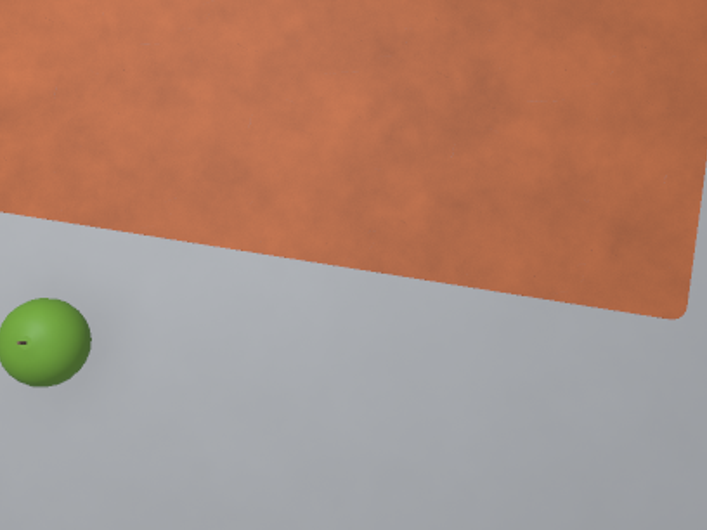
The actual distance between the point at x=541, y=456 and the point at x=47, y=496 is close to 0.37 m.
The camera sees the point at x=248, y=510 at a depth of 0.74 m.
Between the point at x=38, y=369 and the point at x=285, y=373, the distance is 0.17 m.
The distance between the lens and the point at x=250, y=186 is 0.76 m.
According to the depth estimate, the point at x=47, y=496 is 0.77 m from the camera.
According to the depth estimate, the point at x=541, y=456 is 0.72 m from the camera.
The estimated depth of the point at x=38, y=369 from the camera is 0.72 m.
